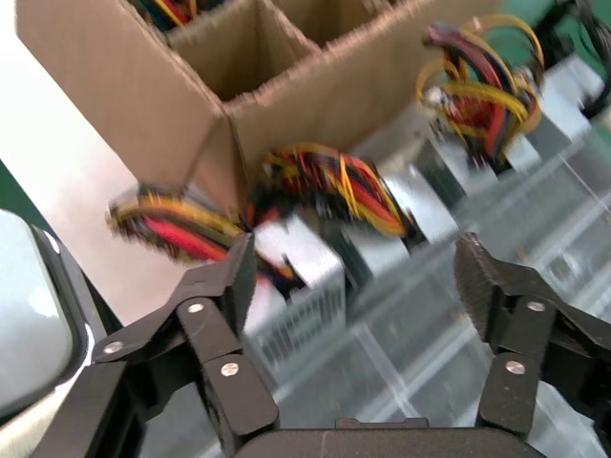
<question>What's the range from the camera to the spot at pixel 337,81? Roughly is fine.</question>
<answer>approximately 35 cm</answer>
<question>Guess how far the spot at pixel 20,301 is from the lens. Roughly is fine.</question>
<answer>approximately 91 cm</answer>
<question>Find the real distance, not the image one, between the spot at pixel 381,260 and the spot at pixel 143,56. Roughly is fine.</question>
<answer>approximately 23 cm</answer>
